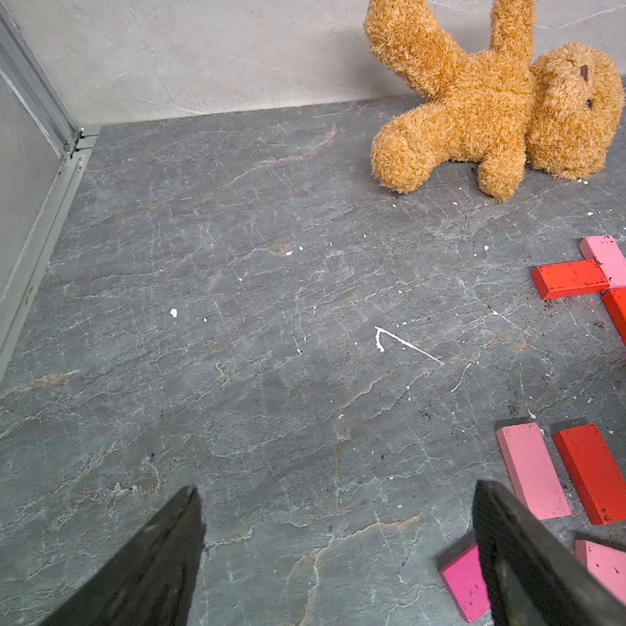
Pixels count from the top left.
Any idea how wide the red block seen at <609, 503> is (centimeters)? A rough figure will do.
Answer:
Somewhere near 3 centimeters.
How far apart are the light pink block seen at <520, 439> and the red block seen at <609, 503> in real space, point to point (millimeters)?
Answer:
Just about 65 millimeters.
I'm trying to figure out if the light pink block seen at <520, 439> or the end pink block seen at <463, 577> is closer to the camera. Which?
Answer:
The end pink block, it seems.
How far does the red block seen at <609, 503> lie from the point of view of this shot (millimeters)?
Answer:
The depth is 248 millimeters.
